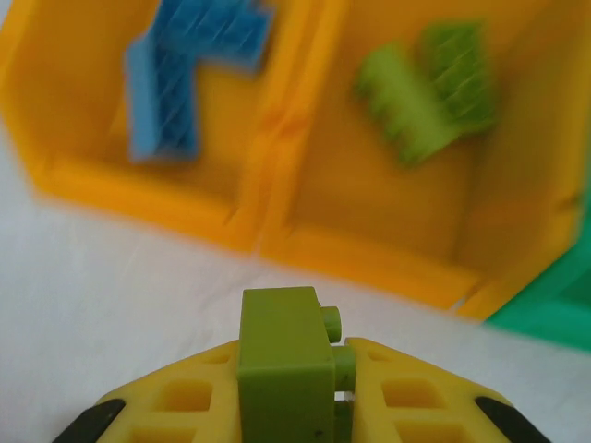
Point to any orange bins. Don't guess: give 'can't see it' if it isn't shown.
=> [369, 253]
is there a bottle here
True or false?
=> False
